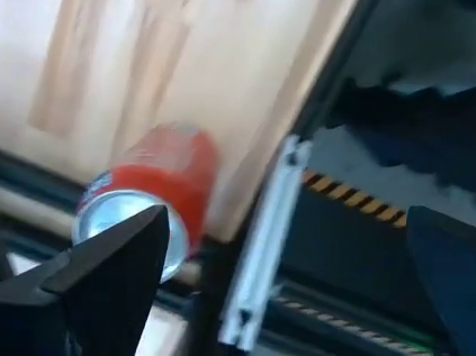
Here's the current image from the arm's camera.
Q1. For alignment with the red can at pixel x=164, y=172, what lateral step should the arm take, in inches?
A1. left by 2.3 in

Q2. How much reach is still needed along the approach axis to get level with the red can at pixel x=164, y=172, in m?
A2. 0.078 m

